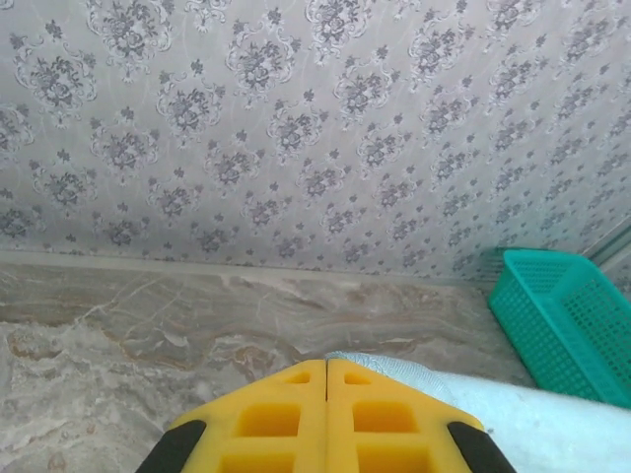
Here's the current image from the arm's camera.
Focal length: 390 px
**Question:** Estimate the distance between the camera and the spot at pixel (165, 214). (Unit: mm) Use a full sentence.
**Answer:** The range from the camera to the spot at pixel (165, 214) is 490mm.

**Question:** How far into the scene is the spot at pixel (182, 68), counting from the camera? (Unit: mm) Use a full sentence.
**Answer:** From where the picture was taken, the spot at pixel (182, 68) is about 366mm away.

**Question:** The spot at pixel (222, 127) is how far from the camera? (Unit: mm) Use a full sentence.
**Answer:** Looking through the camera, the spot at pixel (222, 127) is about 420mm away.

